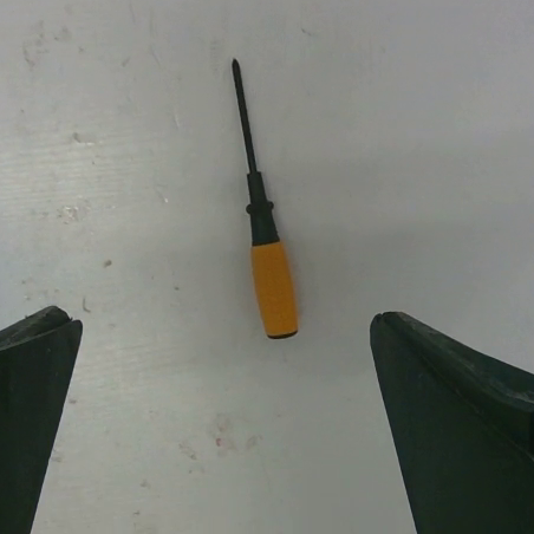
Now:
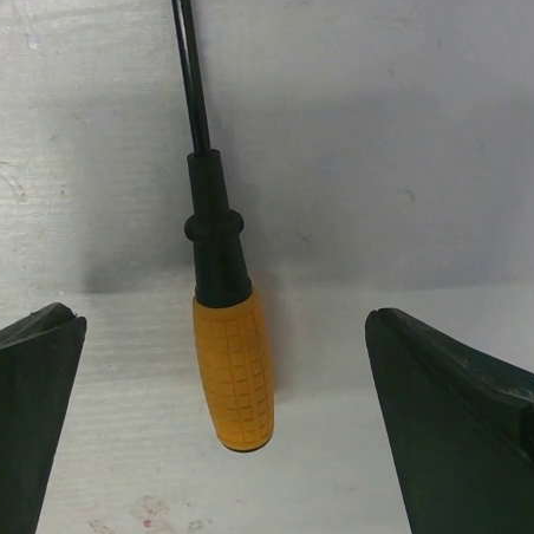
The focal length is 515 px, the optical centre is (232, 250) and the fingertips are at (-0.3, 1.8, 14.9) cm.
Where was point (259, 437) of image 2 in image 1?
[289, 326]
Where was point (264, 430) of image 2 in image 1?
[292, 321]
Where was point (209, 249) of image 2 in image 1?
[258, 216]
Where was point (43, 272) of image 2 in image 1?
[171, 245]
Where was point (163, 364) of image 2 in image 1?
[234, 302]
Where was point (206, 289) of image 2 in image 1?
[255, 236]
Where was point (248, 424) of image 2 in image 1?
[281, 315]
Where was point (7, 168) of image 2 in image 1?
[160, 187]
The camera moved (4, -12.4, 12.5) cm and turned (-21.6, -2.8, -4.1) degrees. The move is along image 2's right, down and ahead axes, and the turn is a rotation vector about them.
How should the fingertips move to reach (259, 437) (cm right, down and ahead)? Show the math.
Match in image 1: (289, 326)
Lens distortion: small
With the camera's turn undone = (289, 326) rotated by (21.6, 2.8, 4.1) degrees = (317, 134)
Shift in y = 134 - 437 = -303 px
Pixels from centre = 134 - 250 = -116 px
Depth = (focal length * move down - pixels from centre * move ahead) / shift = (515 * (-12.4) - (-116) * 12.5) / (-303) = (-6386 - (-1450)) / (-303) = -4936 / (-303) = 16.3 cm
Right of the camera = (x - centre x) * depth / focal length = (259 - 232) * 16.3 / 515 = 0.9 cm
Down from the camera = (y - centre y) * depth / focal length = (437 - 250) * 16.3 / 515 = 5.9 cm
Offset = (right, down, depth) - fingertips = (0.9, 5.9, 16.3) - (-0.3, 1.8, 14.9) = (1.2, 4.1, 1.4) cm
Between the fingers? no
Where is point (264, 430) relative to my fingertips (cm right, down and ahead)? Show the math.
Match in image 1: (292, 321)
Lens distortion: small
With the camera's turn undone = (292, 321) rotated by (21.6, 2.8, 4.1) degrees = (321, 129)
Shift in y = 129 - 430 = -301 px
Pixels from centre = 129 - 250 = -121 px
Depth = (focal length * move down - pixels from centre * move ahead) / shift = (515 * (-12.4) - (-121) * 12.5) / (-301) = (-6386 - (-1512.5)) / (-301) = -4873.5 / (-301) = 16.2 cm
Right of the camera = (x - centre x) * depth / focal length = (264 - 232) * 16.2 / 515 = 1.0 cm
Down from the camera = (y - centre y) * depth / focal length = (430 - 250) * 16.2 / 515 = 5.7 cm
Offset = (right, down, depth) - fingertips = (1.0, 5.7, 16.2) - (-0.3, 1.8, 14.9) = (1.3, 3.9, 1.3) cm
Between the fingers? no
